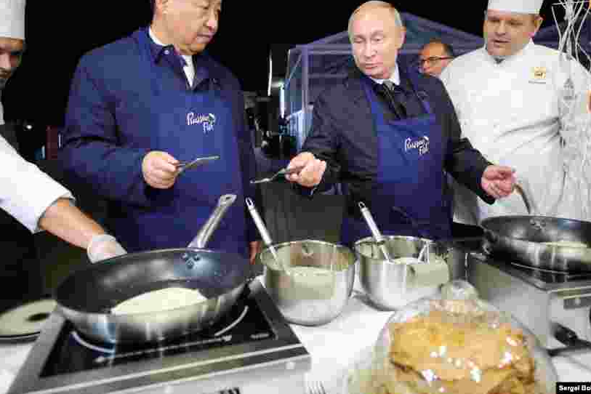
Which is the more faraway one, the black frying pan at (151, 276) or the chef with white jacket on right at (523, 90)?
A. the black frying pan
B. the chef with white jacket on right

B

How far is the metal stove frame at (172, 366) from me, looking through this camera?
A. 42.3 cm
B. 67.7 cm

B

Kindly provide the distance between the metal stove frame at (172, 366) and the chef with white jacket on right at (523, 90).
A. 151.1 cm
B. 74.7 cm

A

